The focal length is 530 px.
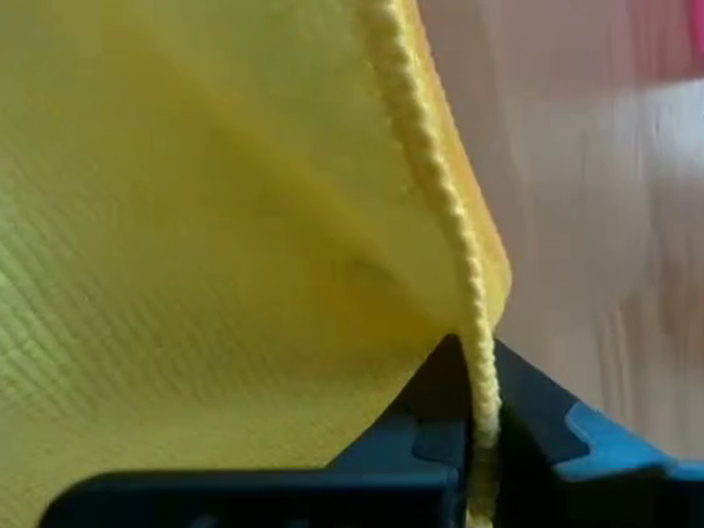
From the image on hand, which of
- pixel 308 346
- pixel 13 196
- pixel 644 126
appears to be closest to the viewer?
pixel 13 196

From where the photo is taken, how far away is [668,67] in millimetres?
142

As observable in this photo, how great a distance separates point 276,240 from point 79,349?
0.137ft

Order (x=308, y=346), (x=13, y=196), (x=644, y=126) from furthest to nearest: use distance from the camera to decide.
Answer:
(x=644, y=126)
(x=308, y=346)
(x=13, y=196)

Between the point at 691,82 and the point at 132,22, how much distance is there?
148 millimetres

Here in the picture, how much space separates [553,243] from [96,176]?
0.110m

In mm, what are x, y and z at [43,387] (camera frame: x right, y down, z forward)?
(-57, 23, 106)

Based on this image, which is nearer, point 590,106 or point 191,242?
point 191,242

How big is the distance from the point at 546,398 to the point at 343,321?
0.056m

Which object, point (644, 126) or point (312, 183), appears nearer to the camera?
point (312, 183)

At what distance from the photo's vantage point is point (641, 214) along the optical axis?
0.498 feet

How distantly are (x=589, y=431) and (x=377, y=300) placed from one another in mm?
61

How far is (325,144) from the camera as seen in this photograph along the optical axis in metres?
0.108

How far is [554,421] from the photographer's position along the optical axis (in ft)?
0.217

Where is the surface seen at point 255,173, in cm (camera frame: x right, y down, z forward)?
(-1.9, -1.8, 11.1)

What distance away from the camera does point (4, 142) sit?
0.097 meters

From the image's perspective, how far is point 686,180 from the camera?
155mm

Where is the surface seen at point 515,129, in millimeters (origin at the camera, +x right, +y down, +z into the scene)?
(41, -34, 130)

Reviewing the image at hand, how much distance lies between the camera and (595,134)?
0.139 meters

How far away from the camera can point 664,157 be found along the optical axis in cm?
15.0

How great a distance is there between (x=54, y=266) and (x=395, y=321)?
0.066m

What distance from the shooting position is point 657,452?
0.187 ft

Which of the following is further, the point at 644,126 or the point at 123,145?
the point at 644,126
